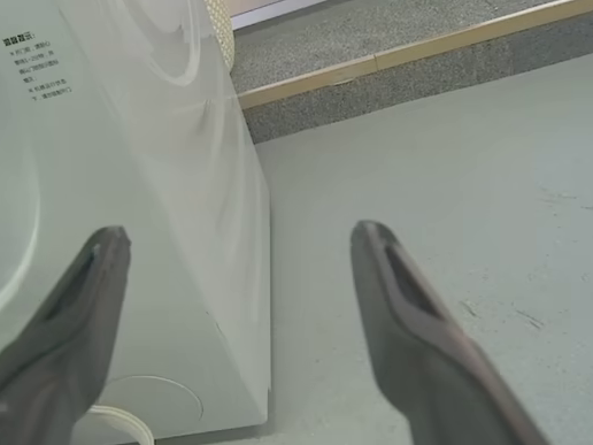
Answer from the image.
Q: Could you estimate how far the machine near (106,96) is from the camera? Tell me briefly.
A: About 0.372 m.
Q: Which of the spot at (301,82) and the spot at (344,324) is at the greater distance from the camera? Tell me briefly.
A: Farther: the spot at (301,82)
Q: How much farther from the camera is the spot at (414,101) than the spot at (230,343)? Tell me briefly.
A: About 0.561 m further away.
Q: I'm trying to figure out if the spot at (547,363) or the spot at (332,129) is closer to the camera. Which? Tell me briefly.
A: Should be the spot at (547,363).
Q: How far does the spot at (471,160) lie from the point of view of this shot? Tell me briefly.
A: Estimated at 0.930 m.
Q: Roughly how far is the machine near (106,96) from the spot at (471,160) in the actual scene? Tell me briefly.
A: Just about 0.691 m.
